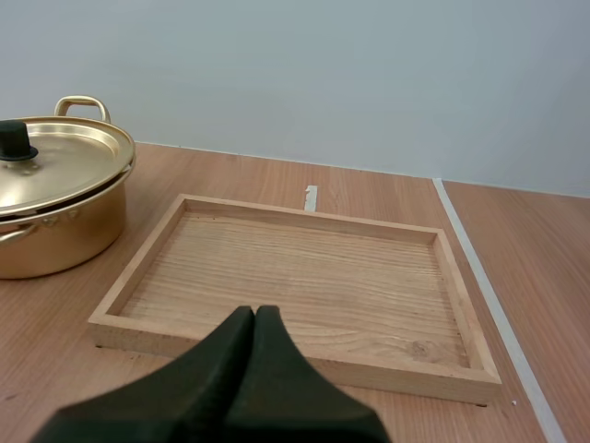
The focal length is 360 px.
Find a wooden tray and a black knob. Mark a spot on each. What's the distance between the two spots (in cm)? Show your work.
Wooden tray: pixel (371, 295), depth ~ 28.7 cm
Black knob: pixel (15, 145), depth ~ 26.9 cm
Offset in the image plane ~ 29.9 cm
Depth offset = 28.7 - 26.9 = 1.8 cm
Straight-line distance = sqrt(offset in the image plane**2 + depth offset**2) = sqrt(29.9**2 + 1.8**2) = 30.0 cm
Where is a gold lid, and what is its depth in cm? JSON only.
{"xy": [83, 151], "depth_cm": 30.6}
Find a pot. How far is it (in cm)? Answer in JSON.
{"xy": [66, 168], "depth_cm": 27.8}
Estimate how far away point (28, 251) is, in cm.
25.5
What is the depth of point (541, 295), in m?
0.316
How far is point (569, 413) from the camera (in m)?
0.231
